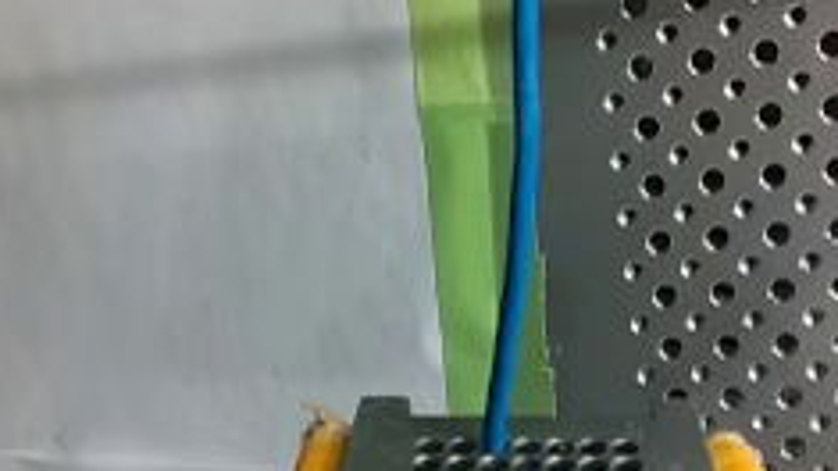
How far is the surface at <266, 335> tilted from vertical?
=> ~83°.
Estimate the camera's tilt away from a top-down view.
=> ~27°.
